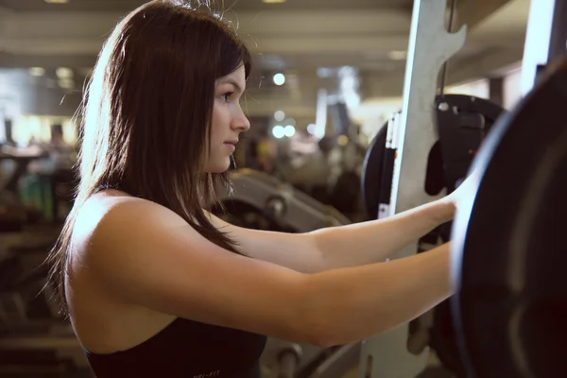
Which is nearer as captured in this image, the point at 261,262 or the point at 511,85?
the point at 261,262

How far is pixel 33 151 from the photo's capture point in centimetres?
838

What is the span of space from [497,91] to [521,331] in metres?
9.90

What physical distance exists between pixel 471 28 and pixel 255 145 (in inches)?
115

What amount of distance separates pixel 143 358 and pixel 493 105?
1.06 m

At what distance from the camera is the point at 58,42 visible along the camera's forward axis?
7.46 m

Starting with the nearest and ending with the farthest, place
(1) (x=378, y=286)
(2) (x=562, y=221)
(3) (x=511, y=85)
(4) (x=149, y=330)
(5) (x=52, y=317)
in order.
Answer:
(2) (x=562, y=221)
(1) (x=378, y=286)
(4) (x=149, y=330)
(5) (x=52, y=317)
(3) (x=511, y=85)

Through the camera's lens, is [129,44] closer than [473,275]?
No

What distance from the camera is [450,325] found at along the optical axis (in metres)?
1.50

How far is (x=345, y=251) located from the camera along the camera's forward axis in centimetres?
121

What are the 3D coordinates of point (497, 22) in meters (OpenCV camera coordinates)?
(2.27, -1.77, 6.16)

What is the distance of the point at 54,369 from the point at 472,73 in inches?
333

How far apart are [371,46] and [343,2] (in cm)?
93

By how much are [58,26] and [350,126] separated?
12.4 feet

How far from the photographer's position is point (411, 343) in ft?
4.99

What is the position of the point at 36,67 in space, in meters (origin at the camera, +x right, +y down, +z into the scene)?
(-3.66, -1.80, 8.59)

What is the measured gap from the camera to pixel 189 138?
0.87m

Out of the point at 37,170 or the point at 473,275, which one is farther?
the point at 37,170

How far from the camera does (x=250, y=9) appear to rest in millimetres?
6863

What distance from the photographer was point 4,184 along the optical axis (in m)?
5.43

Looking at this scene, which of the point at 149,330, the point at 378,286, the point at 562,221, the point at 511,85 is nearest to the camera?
the point at 562,221

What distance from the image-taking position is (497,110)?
1463 millimetres

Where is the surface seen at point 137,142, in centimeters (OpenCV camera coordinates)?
(-22, -7, 87)
